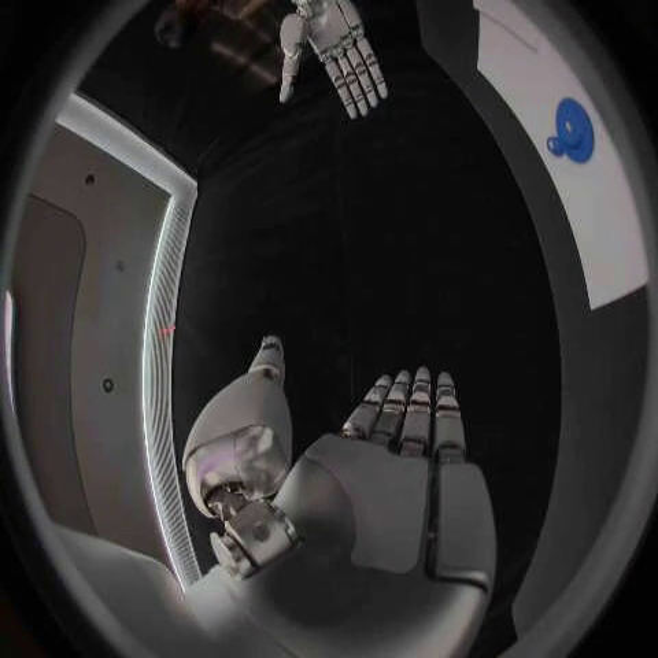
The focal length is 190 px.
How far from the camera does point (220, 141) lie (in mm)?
914

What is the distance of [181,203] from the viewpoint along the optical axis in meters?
1.007

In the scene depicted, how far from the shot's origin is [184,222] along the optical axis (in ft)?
3.380
